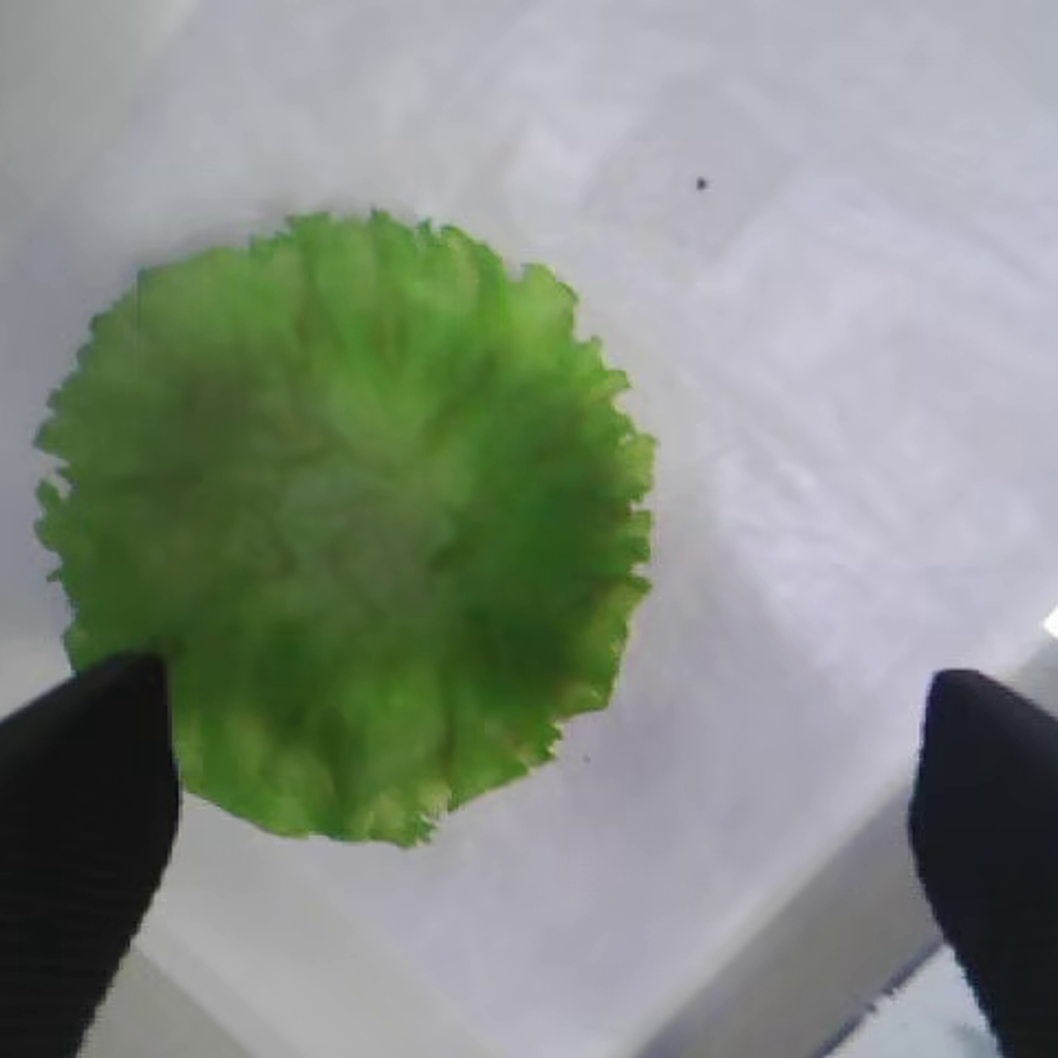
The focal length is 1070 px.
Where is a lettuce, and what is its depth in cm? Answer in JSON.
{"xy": [347, 519], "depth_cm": 20.0}
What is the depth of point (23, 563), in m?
0.225
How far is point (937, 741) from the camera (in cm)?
11.7
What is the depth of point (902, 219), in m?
0.205
